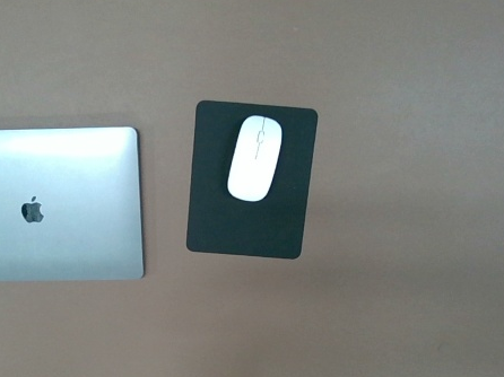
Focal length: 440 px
Would nudging the camera rightward bring the silver laptop closer to the middle of the view?
no

If a list named the silver laptop as the compact one and the mouse as the bulky one, would the list contain an error?
yes

After rotating the frame by 180°, which direction from the mouse, right or left, would you look to find the silver laptop?
right

If both were equally far from the lens, would the silver laptop block less of the view behind it than the mouse?
no

